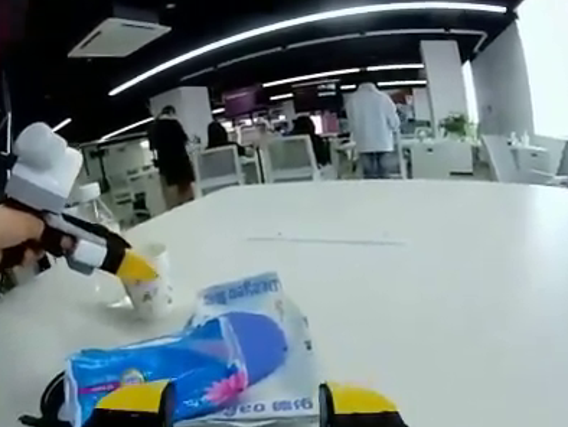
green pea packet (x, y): not in this picture
blue packet (x, y): column 186, row 365
